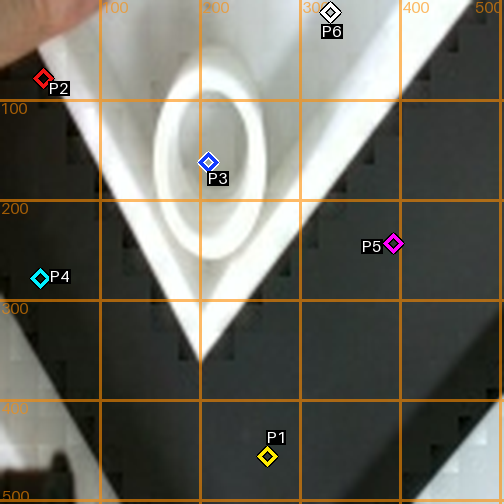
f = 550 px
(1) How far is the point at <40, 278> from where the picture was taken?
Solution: about 0.195 m
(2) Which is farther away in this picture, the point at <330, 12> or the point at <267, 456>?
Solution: the point at <267, 456>
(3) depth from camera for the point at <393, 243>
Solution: about 0.194 m
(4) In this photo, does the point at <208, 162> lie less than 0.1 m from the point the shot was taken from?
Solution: no
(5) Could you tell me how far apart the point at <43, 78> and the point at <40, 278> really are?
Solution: about 0.039 m
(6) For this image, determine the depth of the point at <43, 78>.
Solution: about 0.182 m
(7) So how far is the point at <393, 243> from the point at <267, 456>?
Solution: about 0.065 m
